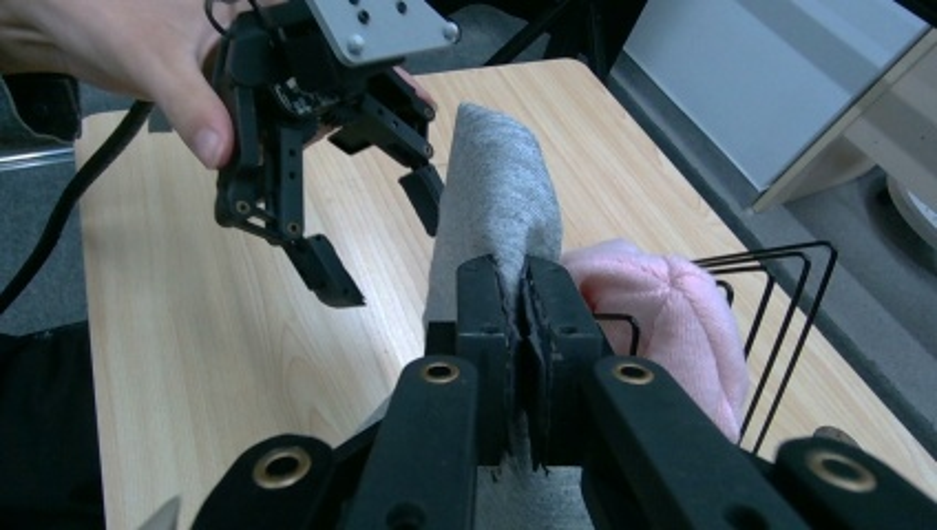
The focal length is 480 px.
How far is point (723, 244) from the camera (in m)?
0.519
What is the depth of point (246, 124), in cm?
19.3
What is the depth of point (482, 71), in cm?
61.5
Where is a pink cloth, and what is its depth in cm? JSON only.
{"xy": [653, 288], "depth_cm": 21.8}
